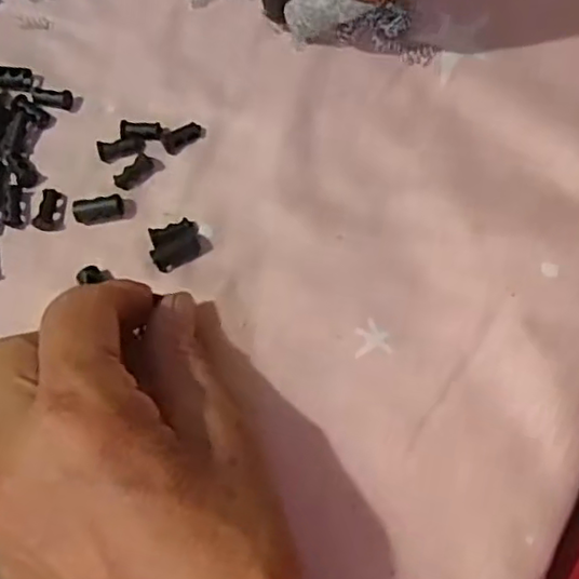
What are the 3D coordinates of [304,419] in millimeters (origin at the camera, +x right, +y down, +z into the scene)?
(5, 45, 238)

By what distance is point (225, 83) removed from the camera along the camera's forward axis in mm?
288

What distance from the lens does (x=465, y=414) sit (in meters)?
0.237

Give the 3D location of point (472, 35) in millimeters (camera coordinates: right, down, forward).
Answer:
(79, -110, 297)

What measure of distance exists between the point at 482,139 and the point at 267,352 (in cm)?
12.1

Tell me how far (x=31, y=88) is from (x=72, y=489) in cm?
19.2

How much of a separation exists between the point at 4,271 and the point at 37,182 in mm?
40

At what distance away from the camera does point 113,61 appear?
0.964ft

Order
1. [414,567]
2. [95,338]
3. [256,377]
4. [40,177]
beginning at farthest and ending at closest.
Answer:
[40,177] → [256,377] → [414,567] → [95,338]

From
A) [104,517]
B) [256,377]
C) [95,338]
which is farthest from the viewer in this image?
[256,377]

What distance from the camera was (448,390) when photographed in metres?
0.240

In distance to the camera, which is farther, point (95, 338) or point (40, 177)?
point (40, 177)

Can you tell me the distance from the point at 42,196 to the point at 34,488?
0.457ft

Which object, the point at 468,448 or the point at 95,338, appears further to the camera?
the point at 468,448

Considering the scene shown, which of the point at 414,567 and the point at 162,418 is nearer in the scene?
the point at 162,418

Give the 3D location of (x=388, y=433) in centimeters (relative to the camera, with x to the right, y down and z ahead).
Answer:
(3.4, 4.9, 23.7)

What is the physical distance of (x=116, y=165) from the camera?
27.4cm

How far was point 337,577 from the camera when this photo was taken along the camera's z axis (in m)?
0.218

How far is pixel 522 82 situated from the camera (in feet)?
0.922

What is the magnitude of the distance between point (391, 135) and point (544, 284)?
3.31 inches

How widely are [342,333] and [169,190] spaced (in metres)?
0.090

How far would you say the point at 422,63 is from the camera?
0.288 meters

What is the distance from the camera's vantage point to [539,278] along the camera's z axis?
9.69 inches
